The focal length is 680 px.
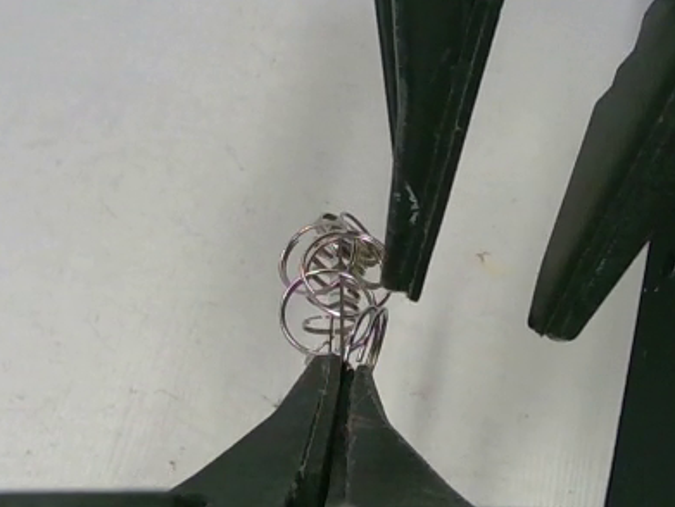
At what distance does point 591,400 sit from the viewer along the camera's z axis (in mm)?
420

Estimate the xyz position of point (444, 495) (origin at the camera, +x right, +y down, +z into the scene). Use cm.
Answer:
(1.3, 2.9, 8.0)

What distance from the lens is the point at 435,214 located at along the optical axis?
12.3 centimetres

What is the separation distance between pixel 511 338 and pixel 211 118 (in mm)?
272

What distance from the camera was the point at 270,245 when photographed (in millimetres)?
480

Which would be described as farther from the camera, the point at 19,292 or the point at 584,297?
the point at 19,292

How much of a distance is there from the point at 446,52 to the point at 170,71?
467 millimetres

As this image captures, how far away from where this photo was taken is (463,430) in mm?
424

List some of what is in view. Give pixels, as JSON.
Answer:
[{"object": "coil", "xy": [330, 278]}]

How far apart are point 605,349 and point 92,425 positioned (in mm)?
343

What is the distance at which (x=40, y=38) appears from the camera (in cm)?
56.2

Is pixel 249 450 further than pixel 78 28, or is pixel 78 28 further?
pixel 78 28

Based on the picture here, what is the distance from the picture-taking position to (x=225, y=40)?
540 mm

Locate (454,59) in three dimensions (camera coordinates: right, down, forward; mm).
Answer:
(18, -30, 107)

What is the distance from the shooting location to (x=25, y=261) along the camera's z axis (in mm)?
500

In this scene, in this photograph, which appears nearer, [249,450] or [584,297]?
[249,450]

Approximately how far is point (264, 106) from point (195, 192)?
8.3cm

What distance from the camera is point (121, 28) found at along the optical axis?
0.555 meters
